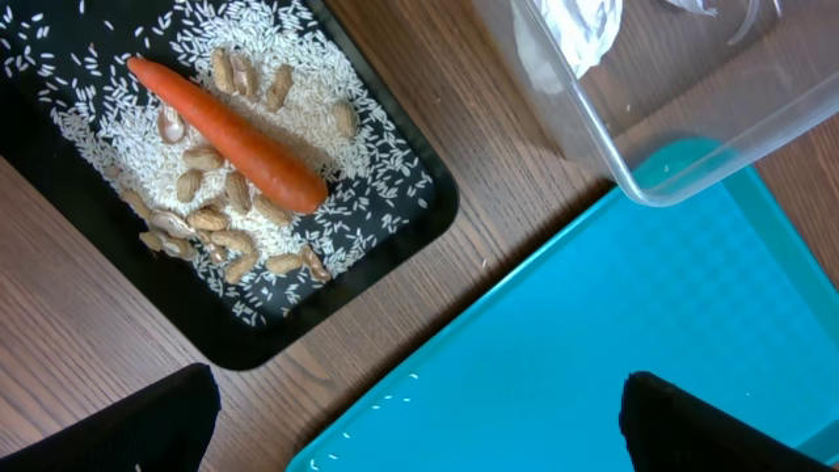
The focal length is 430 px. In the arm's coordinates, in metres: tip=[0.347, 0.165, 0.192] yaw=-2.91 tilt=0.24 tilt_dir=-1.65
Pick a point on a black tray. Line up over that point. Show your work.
Black tray: at (417, 197)
Spot straight below the gripper: (397, 221)
Offset right in the picture ≈ 0.013 m
Offset up in the picture ≈ 0.016 m
Picture right, in the arm's axes = (cos(yaw), sin(yaw)) = (cos(-2.91), sin(-2.91)) = (-0.973, -0.230)
Picture up, in the arm's axes = (-sin(yaw), cos(yaw)) = (0.230, -0.973)
Move = offset right × picture right + offset up × picture up = 0.013 × (-0.973, -0.230) + 0.016 × (0.230, -0.973) = (-0.009, -0.019) m
New position = tip + move = (0.347, 0.165) + (-0.009, -0.019) = (0.338, 0.146) m
Distance to move = √((-0.009)² + (-0.019)²) = 0.021 m
Lined up already (within 0.02 m)? 0.021 ≥ 0.02, so no
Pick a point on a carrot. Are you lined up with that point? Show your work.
Carrot: at (230, 131)
Spot straight below the gripper: (397, 221)
Offset right in the picture ≈ -0.097 m
Offset up in the picture ≈ 0.057 m
Picture right, in the arm's axes = (cos(yaw), sin(yaw)) = (cos(-2.91), sin(-2.91)) = (-0.973, -0.230)
Picture up, in the arm's axes = (-sin(yaw), cos(yaw)) = (0.230, -0.973)
Move = offset right × picture right + offset up × picture up = -0.097 × (-0.973, -0.230) + 0.057 × (0.230, -0.973) = (0.107, -0.033) m
New position = tip + move = (0.347, 0.165) + (0.107, -0.033) = (0.454, 0.132) m
Distance to move = √(0.107² + (-0.033)²) = 0.112 m
Lined up (within 0.02 m)? 0.112 ≥ 0.02, so no
